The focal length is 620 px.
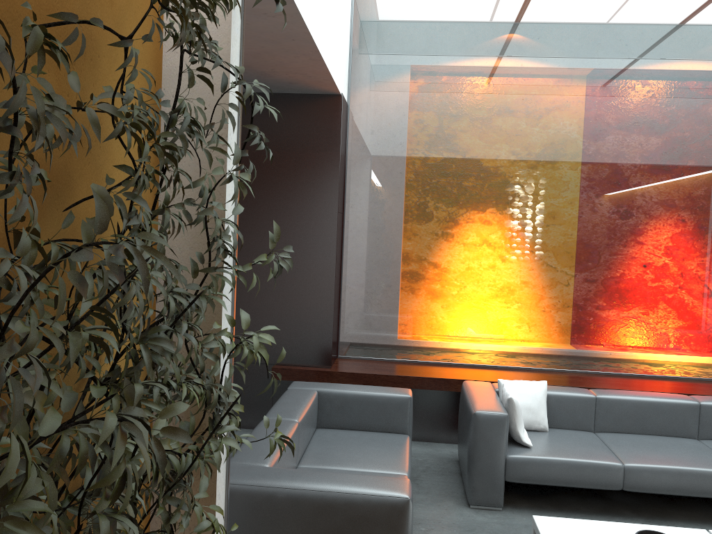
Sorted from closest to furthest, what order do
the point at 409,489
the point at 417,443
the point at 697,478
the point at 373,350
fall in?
1. the point at 409,489
2. the point at 697,478
3. the point at 417,443
4. the point at 373,350

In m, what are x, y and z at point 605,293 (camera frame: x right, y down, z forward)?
(2.30, 0.25, 5.68)

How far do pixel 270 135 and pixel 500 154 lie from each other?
6.91ft

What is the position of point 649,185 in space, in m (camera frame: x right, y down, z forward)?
(2.67, -0.74, 5.60)

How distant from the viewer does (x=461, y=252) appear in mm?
5782

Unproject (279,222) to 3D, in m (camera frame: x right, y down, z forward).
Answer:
(-0.68, -0.39, 5.44)

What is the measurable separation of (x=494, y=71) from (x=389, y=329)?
259 cm

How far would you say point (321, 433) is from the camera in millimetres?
4330

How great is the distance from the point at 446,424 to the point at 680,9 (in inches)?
167

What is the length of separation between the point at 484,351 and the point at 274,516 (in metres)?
3.47

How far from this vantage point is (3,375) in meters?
0.76

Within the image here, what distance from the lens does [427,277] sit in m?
5.82

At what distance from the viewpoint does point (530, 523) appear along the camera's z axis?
12.9 feet

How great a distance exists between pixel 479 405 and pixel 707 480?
1.49 metres

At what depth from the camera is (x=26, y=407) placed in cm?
122

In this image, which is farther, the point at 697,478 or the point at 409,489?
the point at 697,478

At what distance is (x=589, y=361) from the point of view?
5724mm

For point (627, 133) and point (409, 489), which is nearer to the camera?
point (409, 489)

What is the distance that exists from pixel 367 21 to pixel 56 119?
17.1ft

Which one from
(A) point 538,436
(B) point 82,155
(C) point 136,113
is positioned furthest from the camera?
(A) point 538,436

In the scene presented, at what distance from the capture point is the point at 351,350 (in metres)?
5.92

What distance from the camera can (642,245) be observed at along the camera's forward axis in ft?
18.5
